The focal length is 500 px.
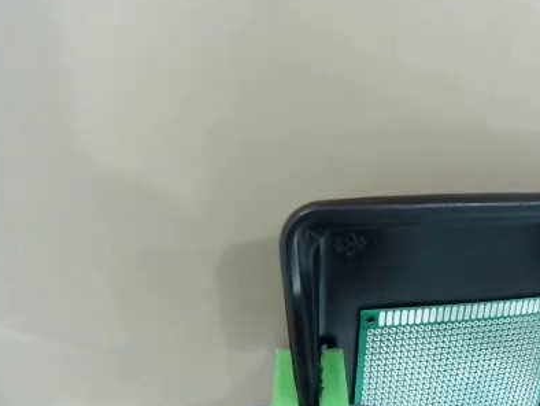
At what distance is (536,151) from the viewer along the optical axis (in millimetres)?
142

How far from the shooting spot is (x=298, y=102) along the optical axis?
0.447 ft

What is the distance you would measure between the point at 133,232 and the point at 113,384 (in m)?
0.06

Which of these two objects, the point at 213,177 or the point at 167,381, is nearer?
the point at 213,177

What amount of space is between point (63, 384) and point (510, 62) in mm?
188

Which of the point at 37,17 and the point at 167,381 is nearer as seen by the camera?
the point at 37,17

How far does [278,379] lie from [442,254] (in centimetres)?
6.1

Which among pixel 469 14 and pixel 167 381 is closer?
pixel 469 14

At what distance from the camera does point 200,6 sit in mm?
127

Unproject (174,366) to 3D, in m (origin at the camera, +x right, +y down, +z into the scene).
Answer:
(-0.033, 0.056, 0.162)

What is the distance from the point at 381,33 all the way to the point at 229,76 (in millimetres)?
44

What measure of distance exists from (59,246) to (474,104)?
135 millimetres

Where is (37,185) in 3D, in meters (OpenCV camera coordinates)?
(-0.072, -0.006, 0.141)

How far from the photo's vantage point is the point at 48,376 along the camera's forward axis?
16.2 cm

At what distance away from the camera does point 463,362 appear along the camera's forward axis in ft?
0.50

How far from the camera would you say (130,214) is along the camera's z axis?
0.14 m

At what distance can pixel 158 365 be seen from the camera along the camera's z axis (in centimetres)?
16.1

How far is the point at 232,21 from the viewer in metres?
0.13

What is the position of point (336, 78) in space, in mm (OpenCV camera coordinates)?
(18, -35, 135)

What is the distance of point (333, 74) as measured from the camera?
134mm

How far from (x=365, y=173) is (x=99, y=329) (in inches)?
3.97
